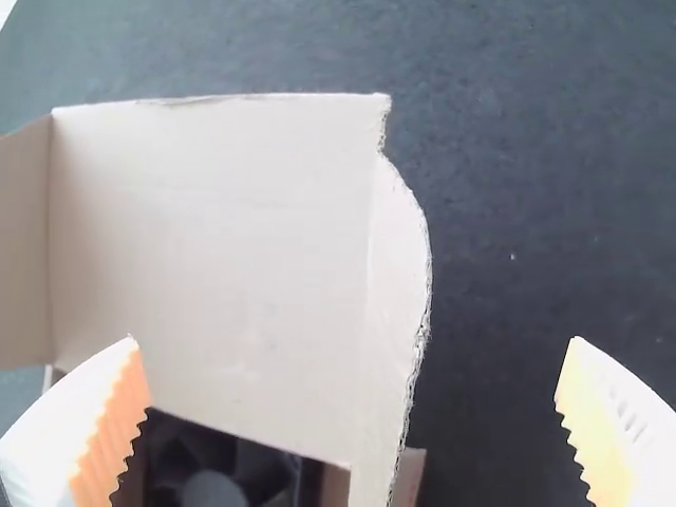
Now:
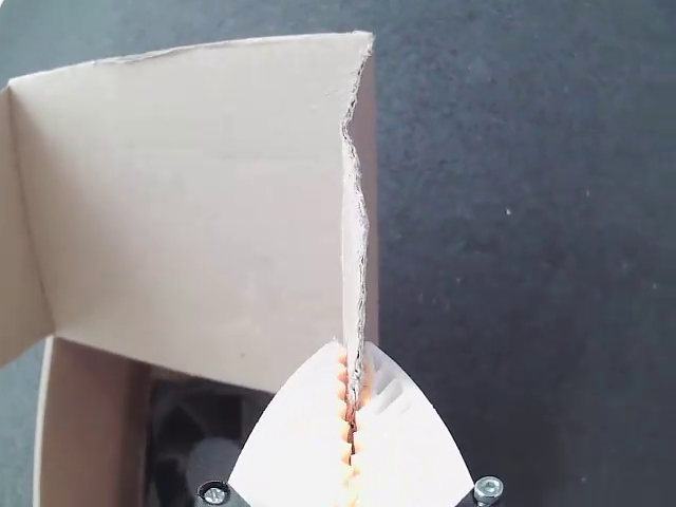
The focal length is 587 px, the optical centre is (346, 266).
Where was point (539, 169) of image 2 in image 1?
[546, 211]
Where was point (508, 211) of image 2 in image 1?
[513, 256]
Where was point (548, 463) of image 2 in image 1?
out of view
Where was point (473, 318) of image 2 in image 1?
[471, 364]
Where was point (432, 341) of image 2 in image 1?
[428, 385]
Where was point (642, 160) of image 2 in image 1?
[654, 203]
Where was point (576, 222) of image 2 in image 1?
[581, 268]
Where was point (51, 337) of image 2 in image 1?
[50, 367]
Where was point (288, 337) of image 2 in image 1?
[275, 396]
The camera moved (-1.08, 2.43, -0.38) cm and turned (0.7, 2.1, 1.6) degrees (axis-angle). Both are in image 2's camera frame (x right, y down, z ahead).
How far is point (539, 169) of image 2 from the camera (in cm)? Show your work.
Match in image 1: (546, 211)
Lens distortion: too large to triangulate
Estimated depth: about 29.2 cm
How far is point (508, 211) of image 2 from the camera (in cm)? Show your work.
Match in image 1: (513, 256)
Lens distortion: too large to triangulate
Estimated depth: about 29.2 cm
